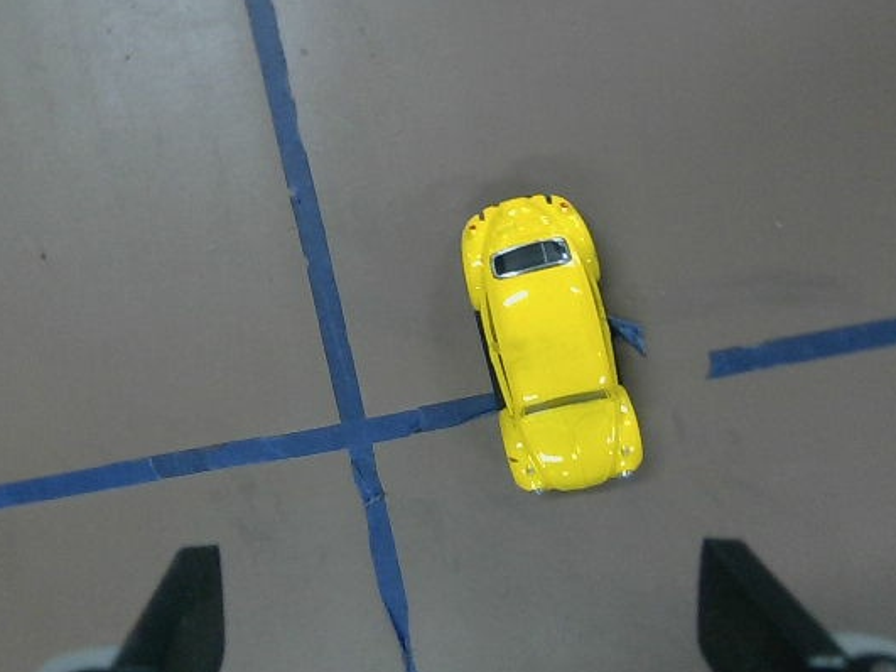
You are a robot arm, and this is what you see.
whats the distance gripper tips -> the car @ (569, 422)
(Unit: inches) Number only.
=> 4.8
